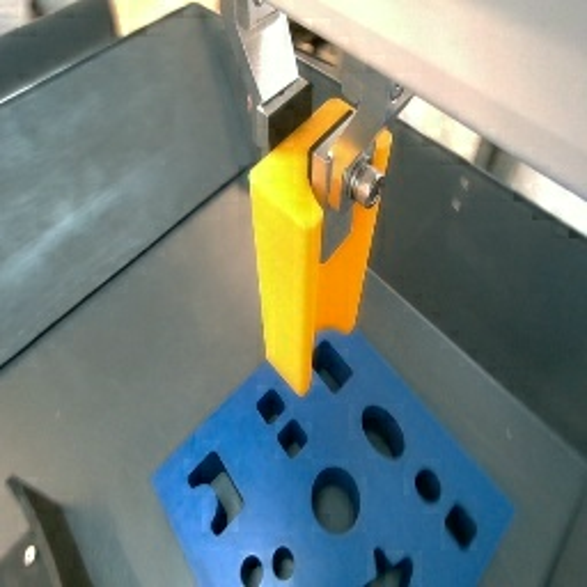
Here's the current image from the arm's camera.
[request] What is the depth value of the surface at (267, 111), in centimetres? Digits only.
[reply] 12.2
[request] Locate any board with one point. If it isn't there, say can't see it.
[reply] (471, 471)
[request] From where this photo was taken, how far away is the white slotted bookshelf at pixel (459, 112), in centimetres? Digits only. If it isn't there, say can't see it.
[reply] can't see it
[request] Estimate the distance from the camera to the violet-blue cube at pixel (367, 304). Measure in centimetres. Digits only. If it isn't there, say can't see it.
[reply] can't see it
